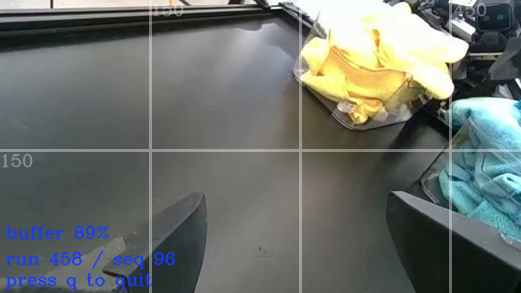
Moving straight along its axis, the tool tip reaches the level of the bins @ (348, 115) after 388 mm.
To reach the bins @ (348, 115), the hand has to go right.
